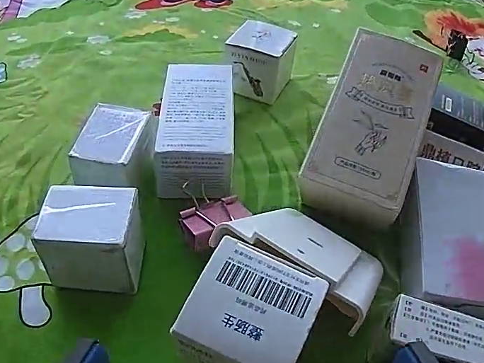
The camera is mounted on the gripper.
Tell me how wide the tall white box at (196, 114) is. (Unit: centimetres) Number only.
4.1
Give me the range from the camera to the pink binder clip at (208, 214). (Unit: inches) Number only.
8.5
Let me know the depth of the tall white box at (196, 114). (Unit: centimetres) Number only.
23.6
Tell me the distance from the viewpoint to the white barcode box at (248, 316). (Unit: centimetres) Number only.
13.4
